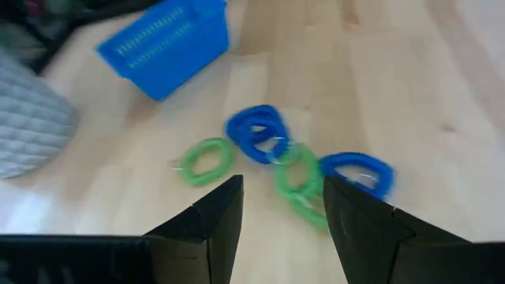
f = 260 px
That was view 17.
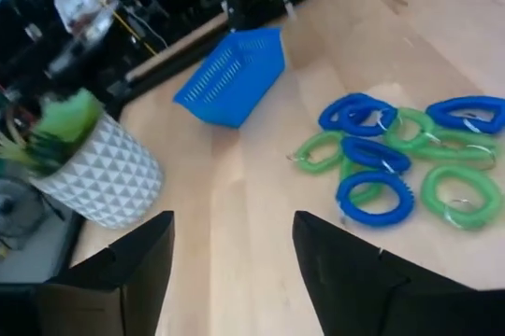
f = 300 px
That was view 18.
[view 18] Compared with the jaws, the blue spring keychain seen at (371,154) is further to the right in the image.
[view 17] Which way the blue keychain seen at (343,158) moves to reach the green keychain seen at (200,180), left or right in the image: left.
